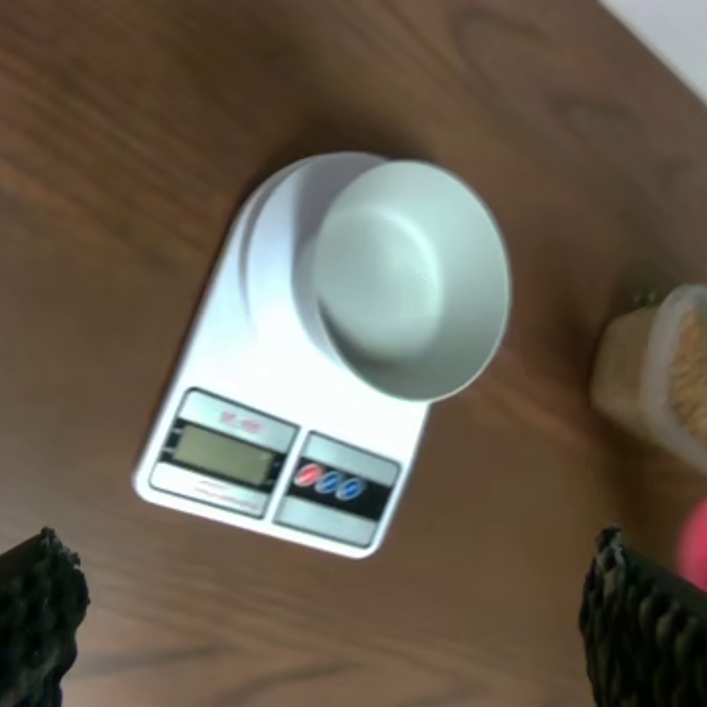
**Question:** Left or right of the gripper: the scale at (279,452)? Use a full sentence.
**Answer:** To reach the scale at (279,452), the hand has to go left.

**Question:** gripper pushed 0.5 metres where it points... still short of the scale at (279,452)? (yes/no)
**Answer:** No

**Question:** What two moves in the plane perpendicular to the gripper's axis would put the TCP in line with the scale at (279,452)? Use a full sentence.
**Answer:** The in-plane displacement from the gripper axis to the scale at (279,452) amounts to 0.032 metres to the left and 0.130 metres down.

